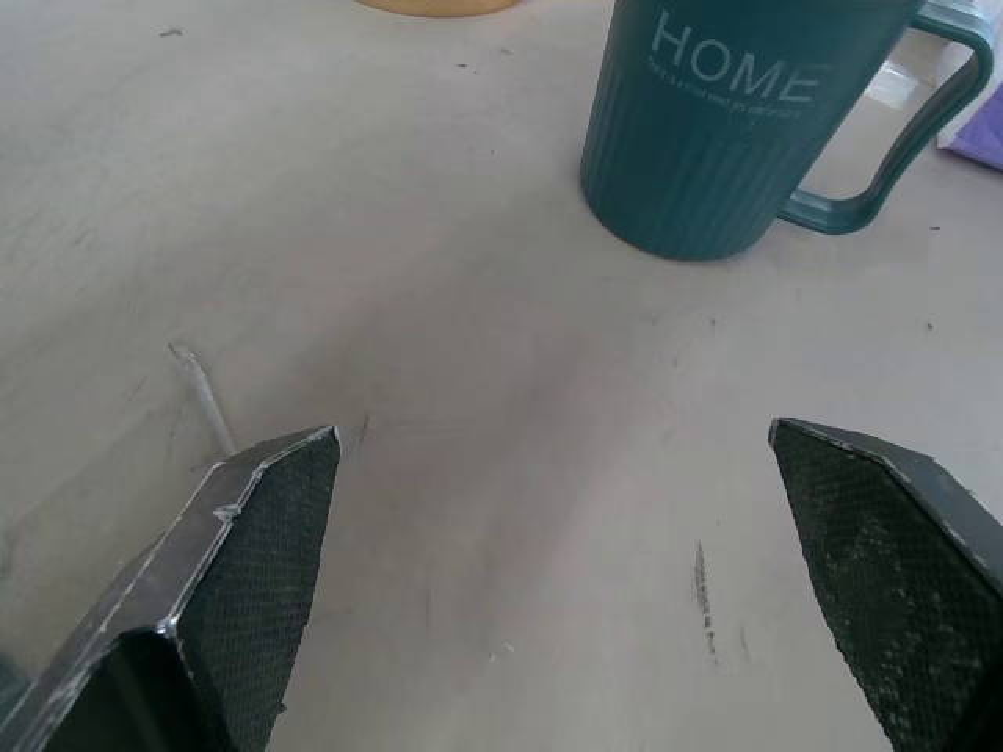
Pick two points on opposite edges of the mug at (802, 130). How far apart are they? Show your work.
Actual span ≈ 9.3 cm
Edge pixels: (590, 130), (939, 130)
Span in the image = 939 - 590 = 349 px
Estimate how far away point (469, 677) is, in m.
0.131
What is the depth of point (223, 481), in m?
0.073
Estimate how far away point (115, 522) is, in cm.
14.1
